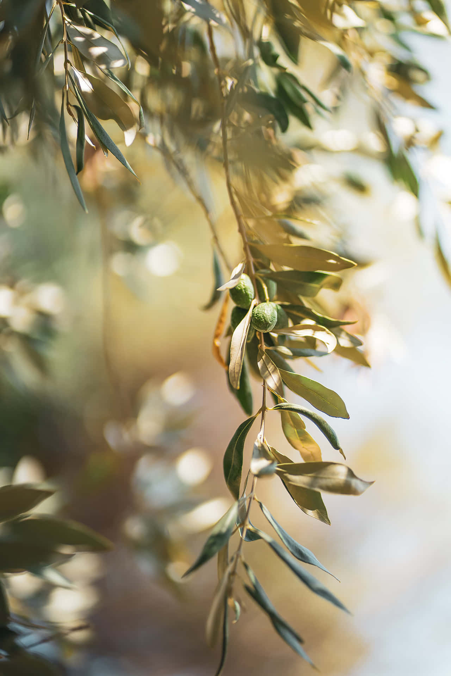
> Estimate depth: the yellowing leaf near 305,257. Measure in centimeters.
28.7 cm.
> How far does the camera sit from the slender green leaf near 69,157 in centimeters?
28.9 cm.
> Report the depth value at the green olive pair near 260,310. Measure in centimeters.
25.5 cm.
> What distance separates the green olive pair near 260,310 from the slender green leaf near 69,157 in centimeters?
14.1 cm.
> How far from the yellowing leaf near 305,257 is the point at 91,47 in centimeters?
15.3 cm.
